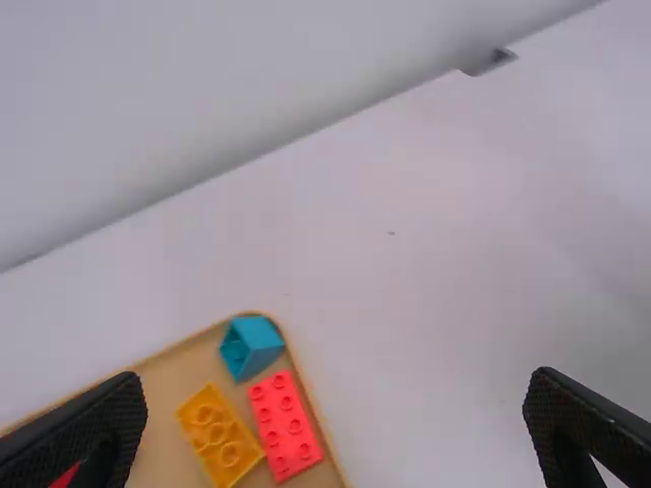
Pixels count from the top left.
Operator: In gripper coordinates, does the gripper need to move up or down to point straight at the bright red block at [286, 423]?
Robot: Down
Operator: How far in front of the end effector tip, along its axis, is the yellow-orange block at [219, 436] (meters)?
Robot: 0.099 meters
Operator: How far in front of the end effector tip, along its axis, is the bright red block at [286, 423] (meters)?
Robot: 0.108 meters
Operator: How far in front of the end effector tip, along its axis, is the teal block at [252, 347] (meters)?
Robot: 0.143 meters
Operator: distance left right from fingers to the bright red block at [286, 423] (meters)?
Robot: Left: 0.031 meters
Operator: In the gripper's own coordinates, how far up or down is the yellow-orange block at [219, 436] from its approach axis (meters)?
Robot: Down: 0.142 meters
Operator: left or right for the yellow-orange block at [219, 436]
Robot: Left
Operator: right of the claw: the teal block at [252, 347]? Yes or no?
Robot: No
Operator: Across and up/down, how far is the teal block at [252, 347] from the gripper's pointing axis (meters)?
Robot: Left: 0.056 meters and down: 0.107 meters
